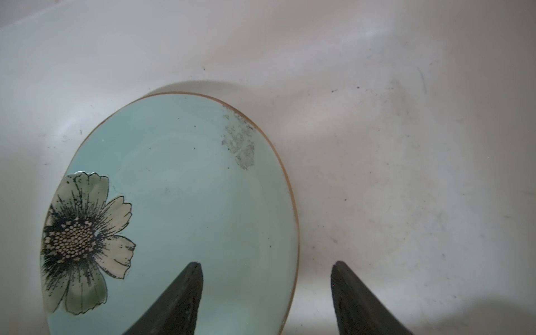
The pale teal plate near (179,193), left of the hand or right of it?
left

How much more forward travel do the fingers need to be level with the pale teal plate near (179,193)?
6.7 cm

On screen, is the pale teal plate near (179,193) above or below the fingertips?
above

